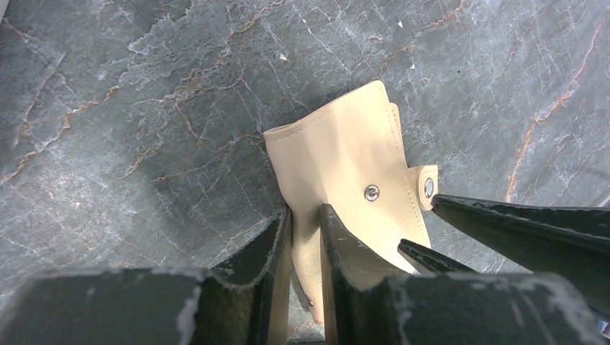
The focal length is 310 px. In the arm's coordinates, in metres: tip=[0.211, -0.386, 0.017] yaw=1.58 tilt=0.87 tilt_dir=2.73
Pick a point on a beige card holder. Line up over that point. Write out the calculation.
Beige card holder: pixel (335, 151)
Spot straight below the gripper: (305, 212)
Gap right in the image ≈ 0.012 m
Gap up in the image ≈ 0.029 m
Image right, in the arm's axes = (cos(yaw), sin(yaw)) = (cos(1.58), sin(1.58)) = (-0.009, 1.000)
Image up, in the arm's axes = (-sin(yaw), cos(yaw)) = (-1.000, -0.009)
Move = gap right * image right + gap up * image up = 0.012 * (-0.009, 1.000) + 0.029 * (-1.000, -0.009) = (-0.029, 0.012) m
Target = tip + move = (0.211, -0.386) + (-0.029, 0.012) = (0.182, -0.374) m
Distance to move = sqrt((-0.029)^2 + 0.012^2) = 0.031 m
Lined up to begin with (within 0.02 m)? 0.031 >= 0.02, so no
